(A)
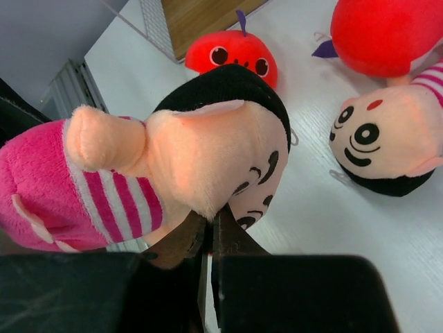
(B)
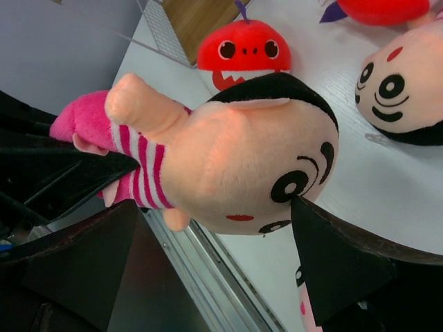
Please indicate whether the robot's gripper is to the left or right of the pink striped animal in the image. right
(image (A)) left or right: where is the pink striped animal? right
